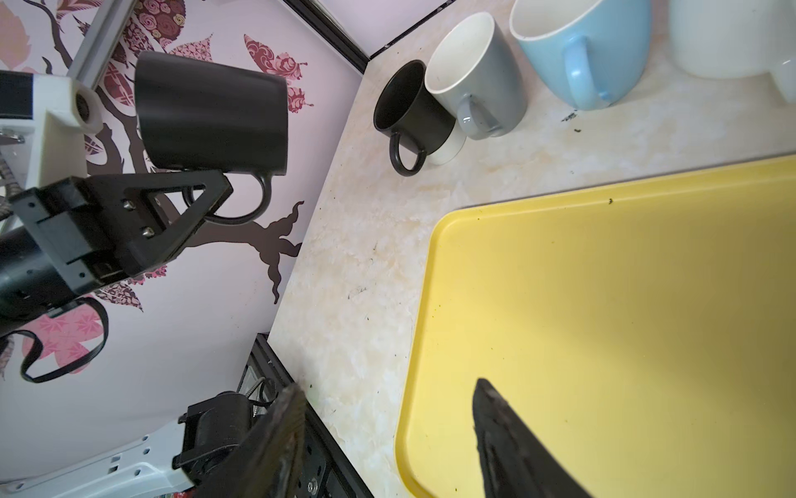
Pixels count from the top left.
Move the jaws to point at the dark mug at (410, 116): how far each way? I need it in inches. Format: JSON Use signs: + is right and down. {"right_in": 0.9, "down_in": -2.5}
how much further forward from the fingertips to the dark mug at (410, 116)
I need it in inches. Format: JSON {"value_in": 11.2}
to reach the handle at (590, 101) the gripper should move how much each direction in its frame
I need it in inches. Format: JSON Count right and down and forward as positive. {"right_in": 5.5, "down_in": -3.2, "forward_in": 6.1}
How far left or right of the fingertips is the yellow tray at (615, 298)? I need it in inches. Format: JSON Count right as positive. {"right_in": 6.6}
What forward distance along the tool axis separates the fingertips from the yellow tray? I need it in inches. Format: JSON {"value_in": 4.1}
